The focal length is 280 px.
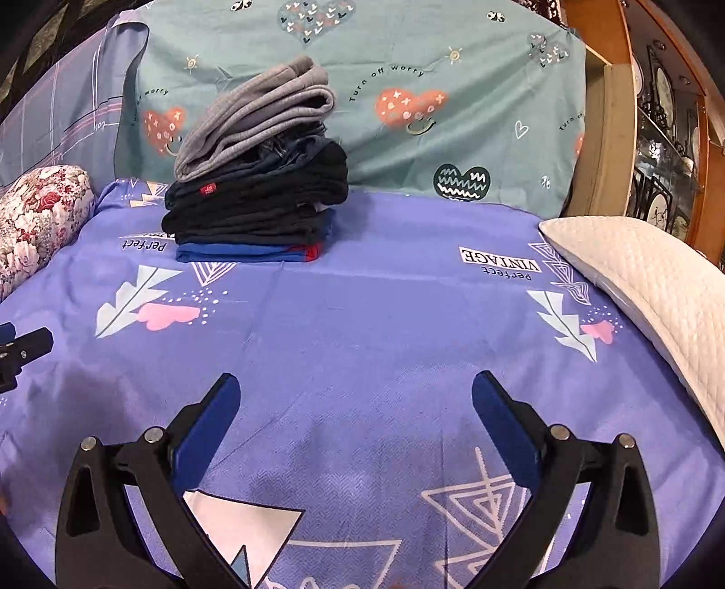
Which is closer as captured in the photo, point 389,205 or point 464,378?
point 464,378

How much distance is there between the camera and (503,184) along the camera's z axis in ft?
1.967

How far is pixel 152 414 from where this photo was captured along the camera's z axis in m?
0.165

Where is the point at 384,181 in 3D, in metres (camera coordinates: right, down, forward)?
(0.058, -0.253, 0.580)

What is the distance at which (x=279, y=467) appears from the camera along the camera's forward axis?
154mm

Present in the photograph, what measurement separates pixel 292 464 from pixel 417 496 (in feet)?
0.278

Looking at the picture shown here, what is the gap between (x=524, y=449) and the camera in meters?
0.064

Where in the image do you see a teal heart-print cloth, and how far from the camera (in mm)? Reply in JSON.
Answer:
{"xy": [408, 91], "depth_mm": 469}

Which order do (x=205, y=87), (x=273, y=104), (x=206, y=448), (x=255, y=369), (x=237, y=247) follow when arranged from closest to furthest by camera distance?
(x=206, y=448)
(x=255, y=369)
(x=273, y=104)
(x=237, y=247)
(x=205, y=87)

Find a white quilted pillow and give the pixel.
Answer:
[648,290]

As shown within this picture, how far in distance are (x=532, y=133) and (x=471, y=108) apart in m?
0.187

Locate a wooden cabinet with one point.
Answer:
[657,136]

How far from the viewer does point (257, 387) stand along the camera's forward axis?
0.209 meters

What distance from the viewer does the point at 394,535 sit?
0.119m

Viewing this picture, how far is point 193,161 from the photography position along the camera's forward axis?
0.977 feet

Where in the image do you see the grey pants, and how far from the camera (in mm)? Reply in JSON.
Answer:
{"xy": [258, 118], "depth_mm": 283}

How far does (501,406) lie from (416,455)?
115 mm

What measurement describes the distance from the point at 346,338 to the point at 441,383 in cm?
10.0

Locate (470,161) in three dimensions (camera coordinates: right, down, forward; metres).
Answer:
(0.267, -0.323, 0.577)

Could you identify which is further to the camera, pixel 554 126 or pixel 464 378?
pixel 554 126

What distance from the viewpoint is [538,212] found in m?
0.620
